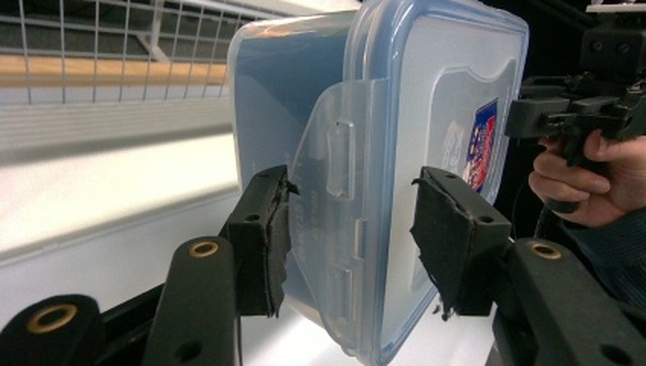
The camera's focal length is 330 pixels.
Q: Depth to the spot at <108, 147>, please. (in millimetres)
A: 306 millimetres.
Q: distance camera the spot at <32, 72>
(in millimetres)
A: 357 millimetres.
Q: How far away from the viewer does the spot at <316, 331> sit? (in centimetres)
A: 27.8 centimetres.
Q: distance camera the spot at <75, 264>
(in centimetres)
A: 23.3 centimetres.
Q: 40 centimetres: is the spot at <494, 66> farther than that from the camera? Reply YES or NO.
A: NO.
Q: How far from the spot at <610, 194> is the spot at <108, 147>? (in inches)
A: 17.7 inches.
